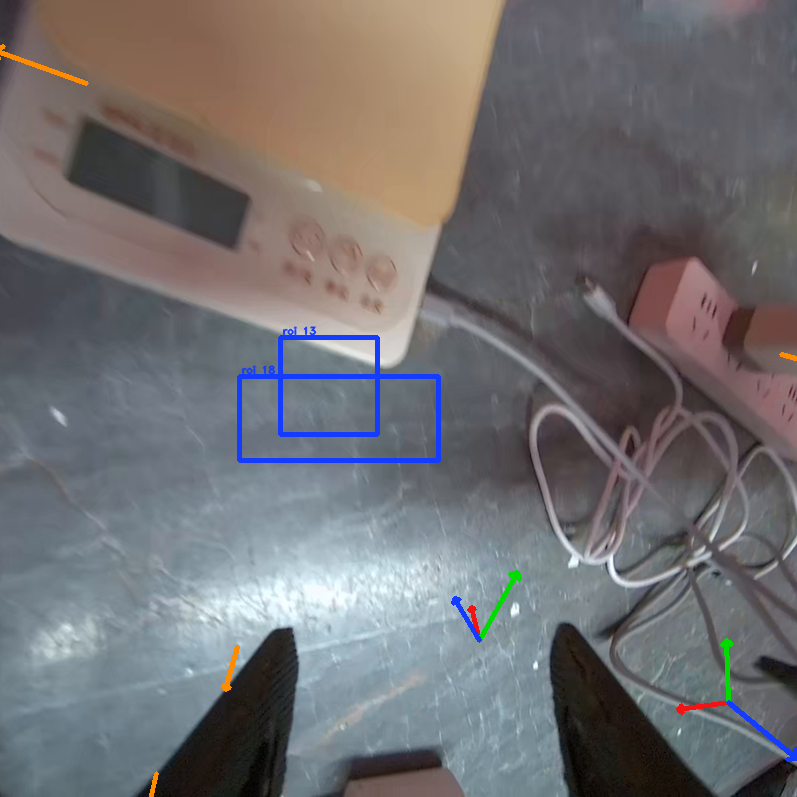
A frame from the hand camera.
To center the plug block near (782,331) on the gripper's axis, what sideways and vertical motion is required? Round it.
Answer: 8 inches to the right; 0 inches up.
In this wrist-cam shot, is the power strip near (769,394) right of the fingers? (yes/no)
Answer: Yes.
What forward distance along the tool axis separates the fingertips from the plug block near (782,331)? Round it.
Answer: 7 inches.
